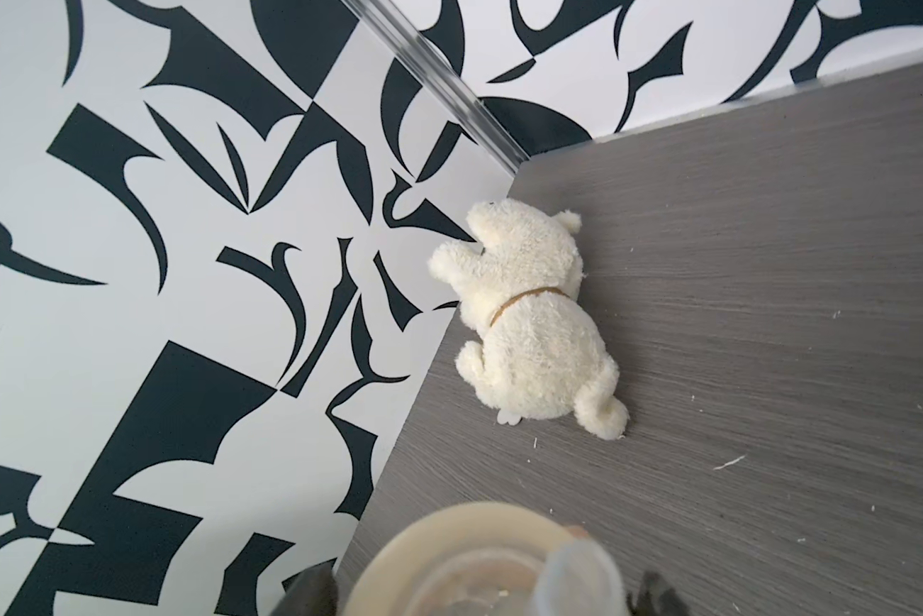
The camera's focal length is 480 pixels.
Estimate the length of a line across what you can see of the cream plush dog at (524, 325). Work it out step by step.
Actual size ≈ 22.6 cm
Edges: (494, 202), (548, 418)
Size in pixels = √((548 − 494)² + (418 − 202)²) = 223 px
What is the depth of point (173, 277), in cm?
54.3
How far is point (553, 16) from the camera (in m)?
0.54
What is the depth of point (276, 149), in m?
0.60
